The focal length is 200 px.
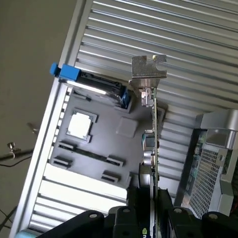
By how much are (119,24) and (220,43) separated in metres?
0.24

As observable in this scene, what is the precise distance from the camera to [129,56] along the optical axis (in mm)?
450

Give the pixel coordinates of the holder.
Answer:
(97, 143)

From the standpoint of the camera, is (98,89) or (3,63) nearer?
(98,89)

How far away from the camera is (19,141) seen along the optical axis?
1.34 meters

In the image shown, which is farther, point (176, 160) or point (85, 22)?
point (85, 22)

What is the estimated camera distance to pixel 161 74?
0.13m

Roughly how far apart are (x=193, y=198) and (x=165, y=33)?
1.176 ft

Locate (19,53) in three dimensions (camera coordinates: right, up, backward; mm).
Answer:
(-685, 448, -1384)

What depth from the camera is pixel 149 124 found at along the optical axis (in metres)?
0.43

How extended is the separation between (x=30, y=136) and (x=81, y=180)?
3.347 feet

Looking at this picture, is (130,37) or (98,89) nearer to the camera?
(98,89)

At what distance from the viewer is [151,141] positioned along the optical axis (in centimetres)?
15.0

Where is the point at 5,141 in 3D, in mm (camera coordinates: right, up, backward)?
(-765, -149, -1357)

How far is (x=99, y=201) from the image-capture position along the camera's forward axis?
43.7 cm

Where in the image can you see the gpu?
(153, 143)

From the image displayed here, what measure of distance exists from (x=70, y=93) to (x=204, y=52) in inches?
12.31

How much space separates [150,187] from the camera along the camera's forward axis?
13.3 centimetres

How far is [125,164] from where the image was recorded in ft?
1.42
